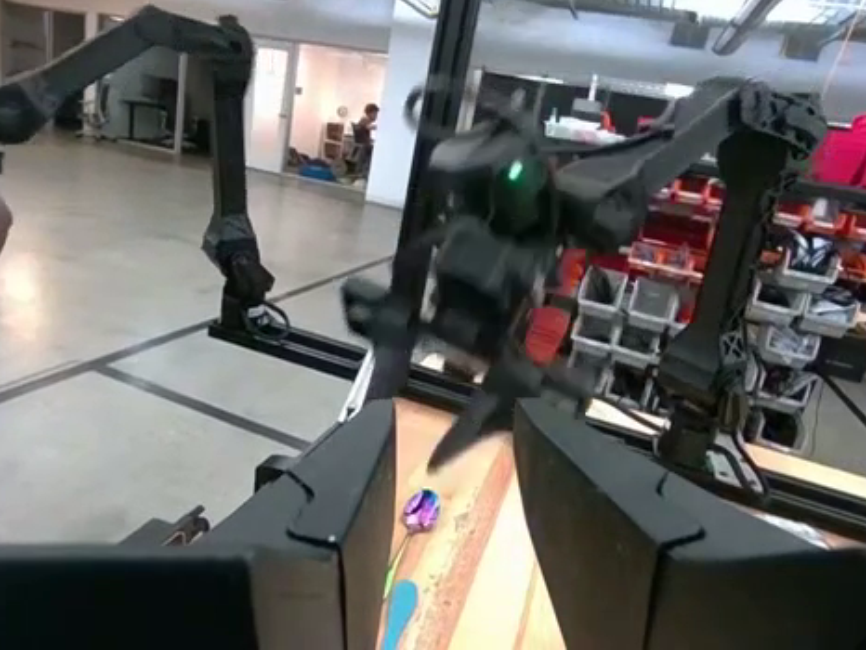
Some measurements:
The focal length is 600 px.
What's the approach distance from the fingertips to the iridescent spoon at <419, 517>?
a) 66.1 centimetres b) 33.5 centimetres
b
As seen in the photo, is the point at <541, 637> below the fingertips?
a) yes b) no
a
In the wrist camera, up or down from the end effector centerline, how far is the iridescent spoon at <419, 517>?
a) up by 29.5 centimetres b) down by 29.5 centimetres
b
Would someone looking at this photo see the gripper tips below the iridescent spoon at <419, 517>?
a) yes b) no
b
